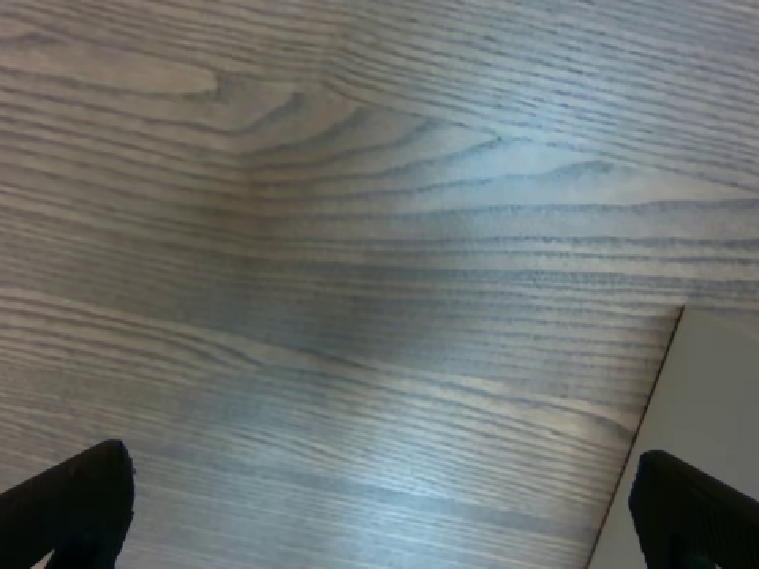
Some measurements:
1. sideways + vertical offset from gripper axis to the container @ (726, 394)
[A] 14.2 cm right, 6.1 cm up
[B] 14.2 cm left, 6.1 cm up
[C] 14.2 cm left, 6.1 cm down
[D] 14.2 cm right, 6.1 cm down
D
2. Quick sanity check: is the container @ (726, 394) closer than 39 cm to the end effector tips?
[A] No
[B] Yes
B
